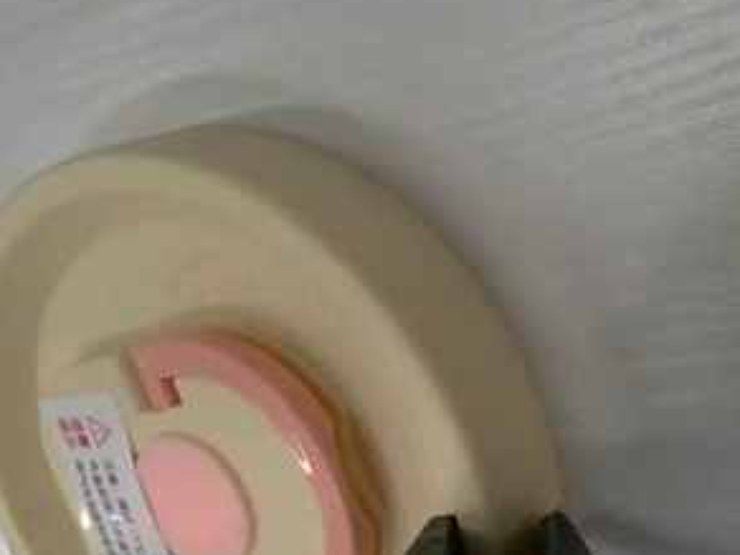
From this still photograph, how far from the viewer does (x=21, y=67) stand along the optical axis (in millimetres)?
189

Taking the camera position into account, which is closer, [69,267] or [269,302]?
[269,302]

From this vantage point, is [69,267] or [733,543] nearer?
[733,543]

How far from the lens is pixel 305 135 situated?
6.16 inches

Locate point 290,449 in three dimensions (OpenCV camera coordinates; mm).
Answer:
(-12, 26, 149)

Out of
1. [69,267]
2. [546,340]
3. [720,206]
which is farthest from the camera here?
[69,267]

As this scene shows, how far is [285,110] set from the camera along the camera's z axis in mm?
157

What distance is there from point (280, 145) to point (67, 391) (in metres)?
0.060

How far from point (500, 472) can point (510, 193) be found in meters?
0.039

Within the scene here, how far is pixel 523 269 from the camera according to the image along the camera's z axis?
14.0 centimetres

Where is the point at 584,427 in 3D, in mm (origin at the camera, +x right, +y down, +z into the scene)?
(31, 22, 141)

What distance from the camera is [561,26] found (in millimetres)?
128

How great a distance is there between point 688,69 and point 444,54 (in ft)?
0.113

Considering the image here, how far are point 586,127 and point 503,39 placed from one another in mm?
16

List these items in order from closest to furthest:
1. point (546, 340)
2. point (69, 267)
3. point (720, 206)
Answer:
point (720, 206)
point (546, 340)
point (69, 267)

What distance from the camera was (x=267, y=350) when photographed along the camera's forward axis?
15.4 centimetres

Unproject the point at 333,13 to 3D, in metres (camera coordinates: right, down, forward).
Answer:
(-0.005, -0.037, 0.148)

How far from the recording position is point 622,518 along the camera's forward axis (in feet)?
0.465

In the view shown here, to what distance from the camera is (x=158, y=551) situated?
0.583ft

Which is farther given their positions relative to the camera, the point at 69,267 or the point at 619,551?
the point at 69,267

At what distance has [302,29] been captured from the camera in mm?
151

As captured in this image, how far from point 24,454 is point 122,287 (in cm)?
4.8

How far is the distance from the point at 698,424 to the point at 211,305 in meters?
0.076
